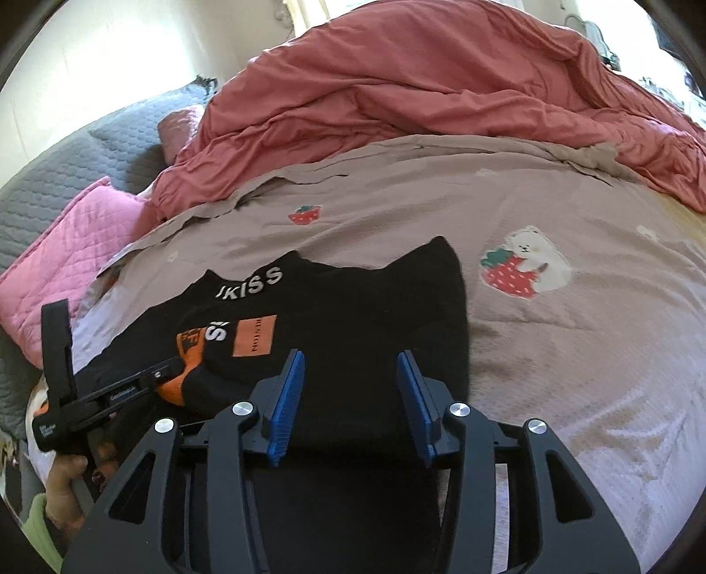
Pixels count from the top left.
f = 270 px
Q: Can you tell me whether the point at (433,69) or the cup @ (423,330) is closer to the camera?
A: not in this picture
Q: Tell me the distance between the camera and the point at (574,315). In centimetres, please. Just the number.
A: 16.1
Q: Let me know whether the point at (378,300) is farther from the camera than 10 centimeters. Answer yes or no.
A: yes
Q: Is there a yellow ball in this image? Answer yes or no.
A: no
Q: Compute the depth of the black shirt @ (353,319) in camera coordinates. In centimetres, please. Just the number.
A: 22.0
